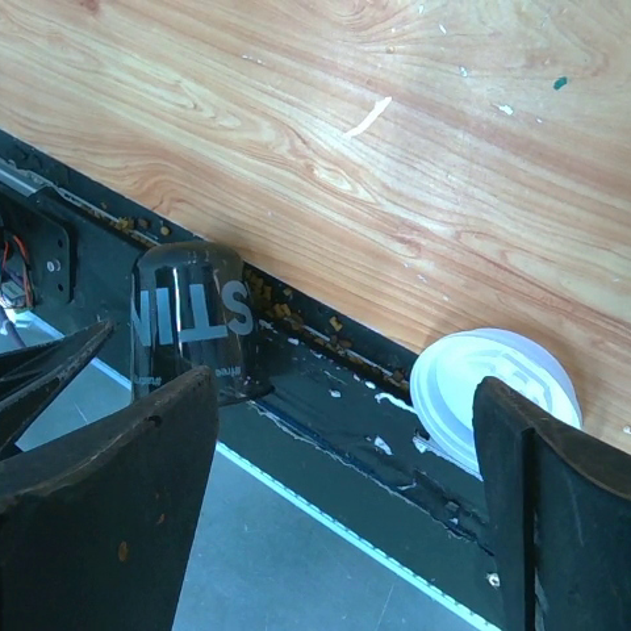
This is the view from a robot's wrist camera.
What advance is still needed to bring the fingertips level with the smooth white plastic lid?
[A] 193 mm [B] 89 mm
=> B
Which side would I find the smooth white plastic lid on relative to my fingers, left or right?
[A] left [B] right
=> B
